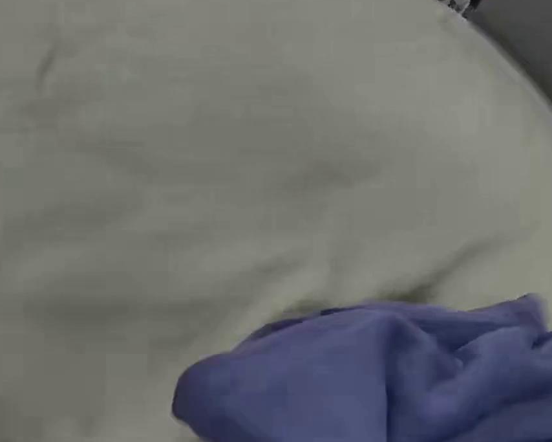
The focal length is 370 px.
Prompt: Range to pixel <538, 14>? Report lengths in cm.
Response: 90.8

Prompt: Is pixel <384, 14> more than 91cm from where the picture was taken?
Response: no

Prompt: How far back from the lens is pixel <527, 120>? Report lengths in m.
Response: 0.567

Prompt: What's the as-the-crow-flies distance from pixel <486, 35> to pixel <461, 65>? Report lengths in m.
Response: 0.800

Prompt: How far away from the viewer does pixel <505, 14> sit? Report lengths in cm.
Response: 103.8

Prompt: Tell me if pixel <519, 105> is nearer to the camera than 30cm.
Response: no

